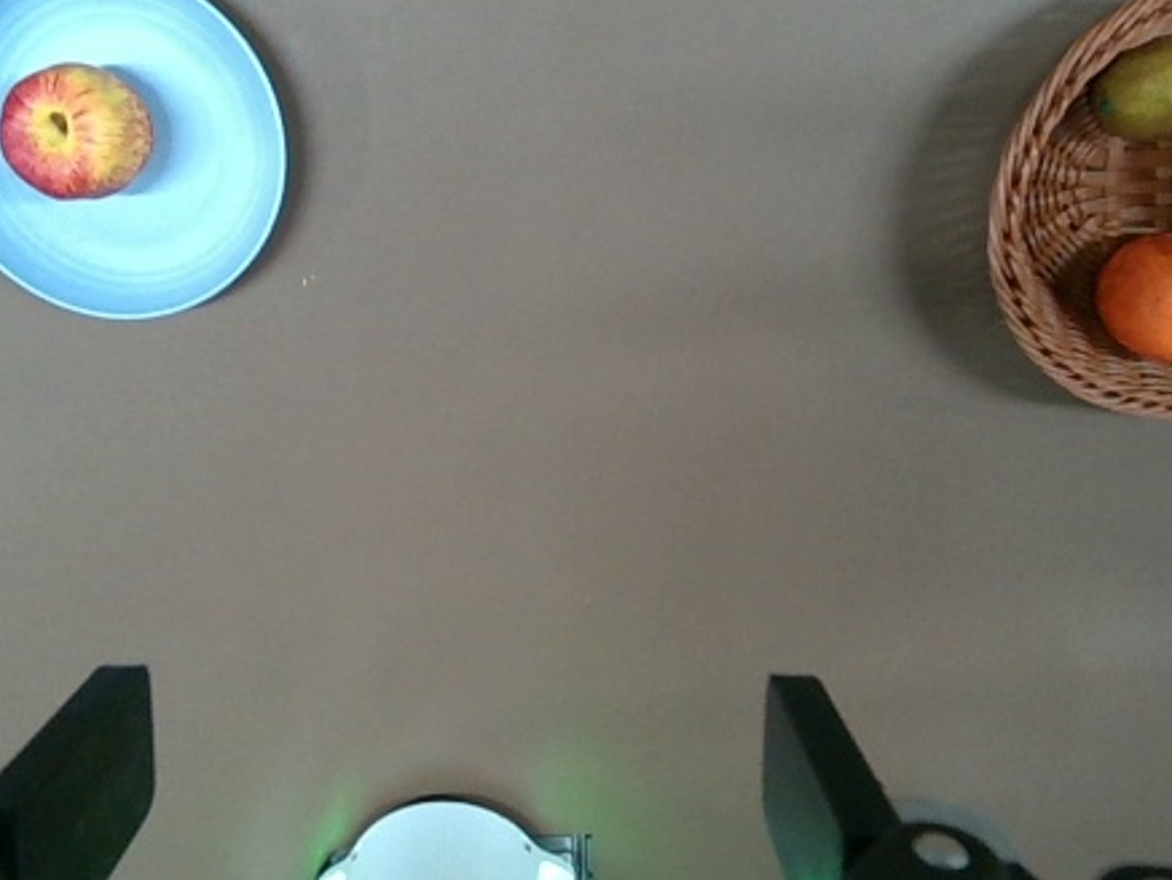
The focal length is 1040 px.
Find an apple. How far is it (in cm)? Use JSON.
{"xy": [76, 130], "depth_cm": 53.4}
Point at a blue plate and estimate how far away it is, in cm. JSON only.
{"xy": [172, 210], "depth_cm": 60.3}
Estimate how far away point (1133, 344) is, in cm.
57.2
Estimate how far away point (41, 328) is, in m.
0.635
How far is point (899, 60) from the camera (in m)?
0.585
